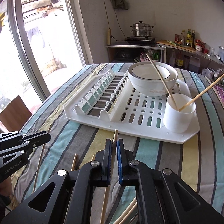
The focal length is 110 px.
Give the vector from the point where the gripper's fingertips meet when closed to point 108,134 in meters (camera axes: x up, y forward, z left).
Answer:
(-0.011, 0.116, 0.011)

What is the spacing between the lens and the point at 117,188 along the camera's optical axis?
0.507 feet

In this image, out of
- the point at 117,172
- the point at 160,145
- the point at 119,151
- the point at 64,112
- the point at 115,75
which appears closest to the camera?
the point at 119,151

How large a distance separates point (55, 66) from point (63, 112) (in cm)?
375.0

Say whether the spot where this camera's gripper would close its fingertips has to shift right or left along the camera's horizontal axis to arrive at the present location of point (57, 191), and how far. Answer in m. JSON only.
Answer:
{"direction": "left", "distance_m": 0.035}

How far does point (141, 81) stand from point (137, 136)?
0.134 meters

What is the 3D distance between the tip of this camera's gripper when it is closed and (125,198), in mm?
111

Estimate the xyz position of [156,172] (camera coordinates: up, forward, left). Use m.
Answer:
(-0.046, 0.066, -0.034)

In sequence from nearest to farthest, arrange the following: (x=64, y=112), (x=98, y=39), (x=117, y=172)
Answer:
(x=117, y=172), (x=64, y=112), (x=98, y=39)

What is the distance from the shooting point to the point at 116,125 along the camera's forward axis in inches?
9.65

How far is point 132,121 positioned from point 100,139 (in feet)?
0.289

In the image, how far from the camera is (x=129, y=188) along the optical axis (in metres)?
0.150

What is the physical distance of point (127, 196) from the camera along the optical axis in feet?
0.461

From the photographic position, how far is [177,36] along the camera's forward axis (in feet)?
3.029

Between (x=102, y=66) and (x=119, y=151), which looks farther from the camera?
(x=102, y=66)

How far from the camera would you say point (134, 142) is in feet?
0.715

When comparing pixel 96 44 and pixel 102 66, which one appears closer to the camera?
pixel 102 66

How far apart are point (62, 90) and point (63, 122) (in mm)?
216

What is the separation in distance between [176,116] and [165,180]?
0.154 meters

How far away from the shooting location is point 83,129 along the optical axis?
264 millimetres

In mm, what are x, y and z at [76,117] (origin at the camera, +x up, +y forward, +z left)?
(-14, 285, 98)

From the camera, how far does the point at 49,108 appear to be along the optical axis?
14.40 inches

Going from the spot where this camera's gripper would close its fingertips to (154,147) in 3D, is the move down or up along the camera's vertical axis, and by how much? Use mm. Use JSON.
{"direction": "down", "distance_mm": 33}

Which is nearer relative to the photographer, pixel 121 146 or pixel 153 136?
pixel 121 146

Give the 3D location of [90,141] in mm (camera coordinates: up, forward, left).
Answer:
(-68, 236, 49)

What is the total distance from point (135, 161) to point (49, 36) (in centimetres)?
313.4

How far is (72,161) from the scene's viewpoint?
0.674ft
